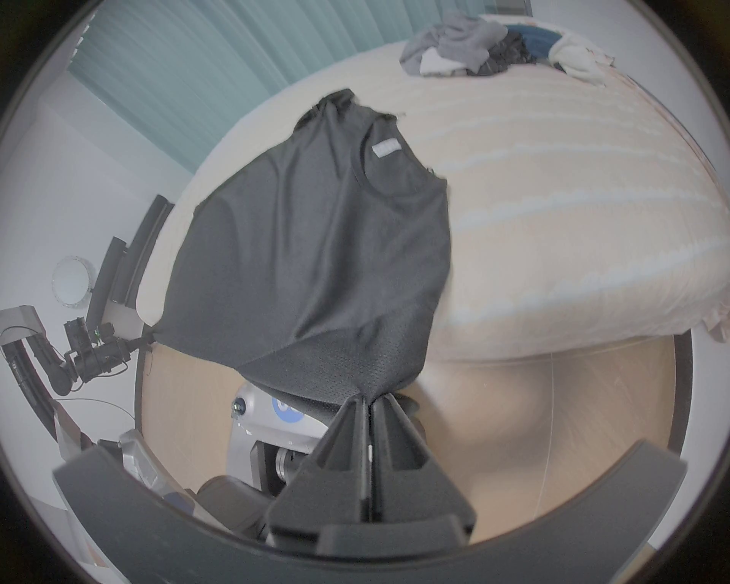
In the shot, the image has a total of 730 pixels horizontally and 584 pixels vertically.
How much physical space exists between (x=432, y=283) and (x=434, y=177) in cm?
11.4

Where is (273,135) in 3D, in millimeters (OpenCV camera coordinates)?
(-243, -421, 414)

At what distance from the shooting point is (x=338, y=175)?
213mm

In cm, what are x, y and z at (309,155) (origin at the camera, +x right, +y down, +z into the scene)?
(-8.4, -20.9, 25.8)

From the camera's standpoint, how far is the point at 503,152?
0.156m

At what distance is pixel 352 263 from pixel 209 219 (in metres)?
0.390

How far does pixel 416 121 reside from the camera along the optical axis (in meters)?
0.221

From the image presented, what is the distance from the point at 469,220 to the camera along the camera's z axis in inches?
5.85

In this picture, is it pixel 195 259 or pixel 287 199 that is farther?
pixel 195 259

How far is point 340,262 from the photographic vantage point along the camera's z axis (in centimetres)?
17.2

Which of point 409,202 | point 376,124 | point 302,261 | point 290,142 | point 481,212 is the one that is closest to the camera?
point 481,212

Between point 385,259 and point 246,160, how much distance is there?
0.546 meters

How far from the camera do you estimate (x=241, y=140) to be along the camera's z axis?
576mm

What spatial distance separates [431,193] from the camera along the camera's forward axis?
0.547 feet

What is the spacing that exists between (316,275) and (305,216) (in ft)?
0.285

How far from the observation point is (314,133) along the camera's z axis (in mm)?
288

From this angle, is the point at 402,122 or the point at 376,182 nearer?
the point at 376,182

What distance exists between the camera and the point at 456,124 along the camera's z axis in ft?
0.635

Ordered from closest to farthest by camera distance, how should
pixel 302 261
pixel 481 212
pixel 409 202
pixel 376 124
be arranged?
pixel 481 212, pixel 409 202, pixel 302 261, pixel 376 124

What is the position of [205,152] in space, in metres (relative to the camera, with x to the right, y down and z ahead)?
(-1.708, -1.501, 1.471)

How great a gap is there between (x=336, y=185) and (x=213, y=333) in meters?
0.253

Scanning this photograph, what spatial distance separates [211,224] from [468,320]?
463 millimetres

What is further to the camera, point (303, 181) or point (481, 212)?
point (303, 181)
